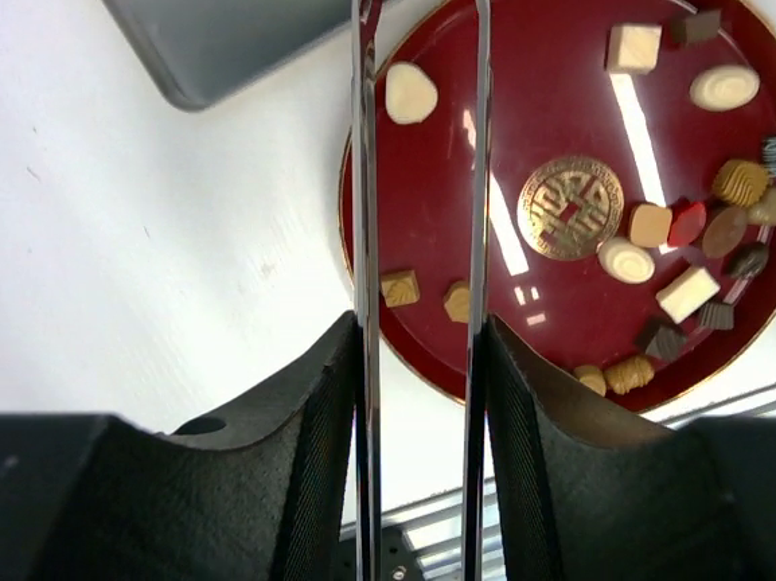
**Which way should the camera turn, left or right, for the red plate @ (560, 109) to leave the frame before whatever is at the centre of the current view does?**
Left

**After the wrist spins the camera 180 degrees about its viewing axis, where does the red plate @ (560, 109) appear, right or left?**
Left

